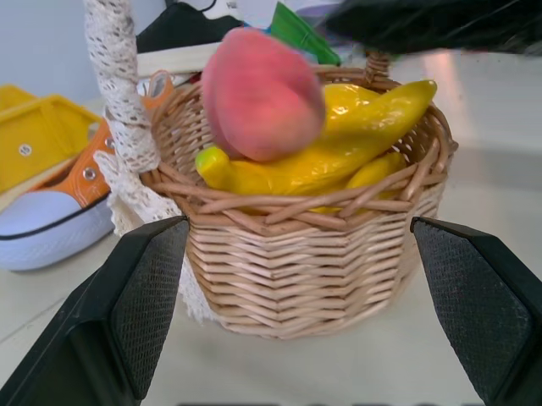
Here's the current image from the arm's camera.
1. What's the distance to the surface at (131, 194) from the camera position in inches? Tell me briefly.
From the viewpoint of this photo, the surface at (131, 194) is 6.0 in away.
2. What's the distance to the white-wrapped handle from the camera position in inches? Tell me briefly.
The distance from the camera to the white-wrapped handle is 5.5 in.
